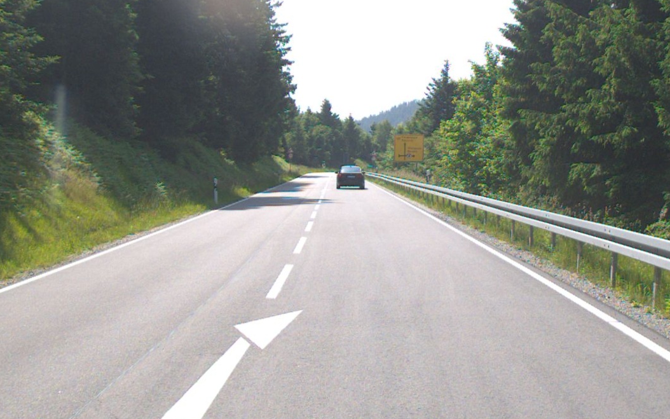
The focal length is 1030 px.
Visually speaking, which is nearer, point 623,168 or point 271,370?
point 271,370

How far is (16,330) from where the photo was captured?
1025 cm

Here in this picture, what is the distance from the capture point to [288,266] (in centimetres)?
1568

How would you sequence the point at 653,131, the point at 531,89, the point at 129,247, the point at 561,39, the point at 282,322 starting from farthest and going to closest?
the point at 531,89
the point at 561,39
the point at 653,131
the point at 129,247
the point at 282,322

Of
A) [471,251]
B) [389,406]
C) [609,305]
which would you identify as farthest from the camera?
[471,251]

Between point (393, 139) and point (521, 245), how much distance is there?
57.2 metres

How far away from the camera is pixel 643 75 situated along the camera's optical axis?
34.6 metres

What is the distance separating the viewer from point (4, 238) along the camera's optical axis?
20.1 metres

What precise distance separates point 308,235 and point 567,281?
32.1ft

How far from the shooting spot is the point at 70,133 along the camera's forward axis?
124ft

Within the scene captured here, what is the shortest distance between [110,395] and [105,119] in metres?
41.3

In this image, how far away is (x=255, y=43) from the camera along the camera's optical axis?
260 ft

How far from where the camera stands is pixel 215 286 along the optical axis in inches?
526

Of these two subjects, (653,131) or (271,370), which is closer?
(271,370)

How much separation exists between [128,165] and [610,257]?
27.5 metres

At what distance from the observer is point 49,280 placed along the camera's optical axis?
48.4 feet

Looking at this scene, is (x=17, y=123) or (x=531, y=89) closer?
(x=17, y=123)

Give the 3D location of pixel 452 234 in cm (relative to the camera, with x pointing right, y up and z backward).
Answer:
(271, -55, -2353)

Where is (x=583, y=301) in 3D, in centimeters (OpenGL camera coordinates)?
(289, -102, -1181)

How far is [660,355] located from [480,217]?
61.3 ft

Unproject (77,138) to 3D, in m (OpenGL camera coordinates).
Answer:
(-8.75, 2.32, -35.65)

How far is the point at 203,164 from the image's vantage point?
194ft

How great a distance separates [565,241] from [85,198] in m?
17.1
